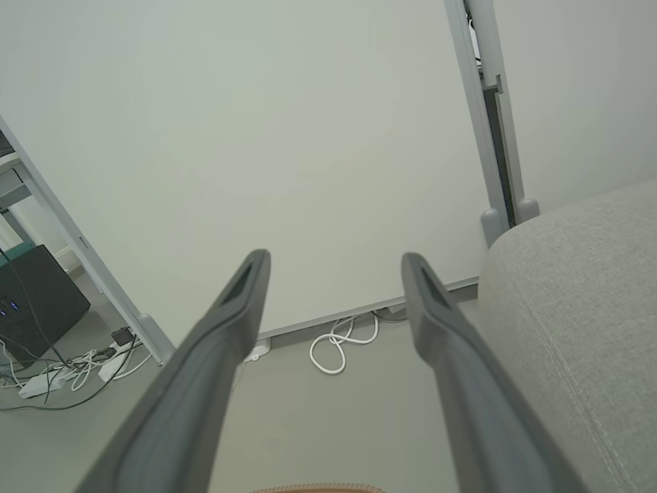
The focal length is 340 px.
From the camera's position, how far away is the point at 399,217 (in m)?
0.746

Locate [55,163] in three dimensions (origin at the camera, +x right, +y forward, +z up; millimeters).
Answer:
(-639, 778, 194)

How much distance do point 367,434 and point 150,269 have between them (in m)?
0.672

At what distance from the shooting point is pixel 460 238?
754mm

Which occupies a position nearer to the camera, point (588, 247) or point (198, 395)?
point (198, 395)

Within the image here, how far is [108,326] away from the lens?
1.739 m

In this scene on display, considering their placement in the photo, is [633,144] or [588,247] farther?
[633,144]

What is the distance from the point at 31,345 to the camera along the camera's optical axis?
5.417 feet

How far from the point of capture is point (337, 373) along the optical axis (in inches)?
32.10

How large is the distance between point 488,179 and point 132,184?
0.795 meters

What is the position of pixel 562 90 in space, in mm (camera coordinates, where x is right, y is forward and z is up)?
(434, 592, 289)

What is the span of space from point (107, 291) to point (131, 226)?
379 mm

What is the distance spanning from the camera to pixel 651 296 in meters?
0.248

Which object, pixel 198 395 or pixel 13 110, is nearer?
pixel 198 395

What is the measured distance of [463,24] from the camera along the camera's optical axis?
56.7 cm

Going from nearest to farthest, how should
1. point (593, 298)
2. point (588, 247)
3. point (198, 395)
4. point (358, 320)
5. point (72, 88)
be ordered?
point (198, 395), point (593, 298), point (588, 247), point (72, 88), point (358, 320)

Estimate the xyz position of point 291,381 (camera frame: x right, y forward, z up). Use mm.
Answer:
(-94, 852, -343)

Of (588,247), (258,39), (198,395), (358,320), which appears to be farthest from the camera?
(358,320)

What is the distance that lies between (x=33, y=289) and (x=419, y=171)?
211.9 cm

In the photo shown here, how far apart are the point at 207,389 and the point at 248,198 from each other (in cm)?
73.0

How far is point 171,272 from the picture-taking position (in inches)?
34.96

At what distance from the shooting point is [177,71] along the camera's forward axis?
655mm

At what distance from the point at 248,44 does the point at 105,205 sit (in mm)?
518
